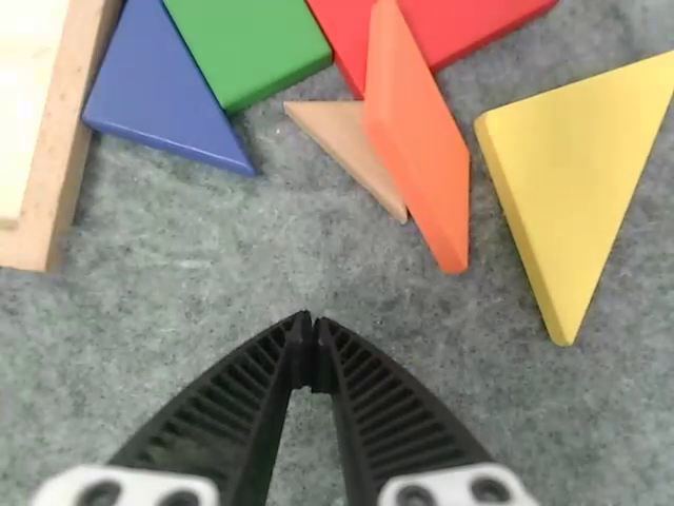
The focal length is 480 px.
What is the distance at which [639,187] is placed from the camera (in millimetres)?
142

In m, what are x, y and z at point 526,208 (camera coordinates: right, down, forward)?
(0.052, -0.010, 0.127)

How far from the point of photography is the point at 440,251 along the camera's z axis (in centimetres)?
12.5

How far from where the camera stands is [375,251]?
0.447ft

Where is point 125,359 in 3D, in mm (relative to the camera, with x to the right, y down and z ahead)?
(-56, 31, 131)

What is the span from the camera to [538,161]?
128 millimetres

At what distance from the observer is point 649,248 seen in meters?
0.140

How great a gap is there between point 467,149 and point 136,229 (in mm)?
97

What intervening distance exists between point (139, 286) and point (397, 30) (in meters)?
0.095

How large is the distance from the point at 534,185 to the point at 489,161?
15mm

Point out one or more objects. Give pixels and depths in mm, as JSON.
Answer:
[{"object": "tan triangle", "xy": [343, 143], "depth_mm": 130}]

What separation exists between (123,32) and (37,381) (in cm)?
9.7

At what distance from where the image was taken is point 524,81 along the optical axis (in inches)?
5.56

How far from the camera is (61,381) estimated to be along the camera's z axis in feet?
0.424

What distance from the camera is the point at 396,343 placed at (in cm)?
13.5
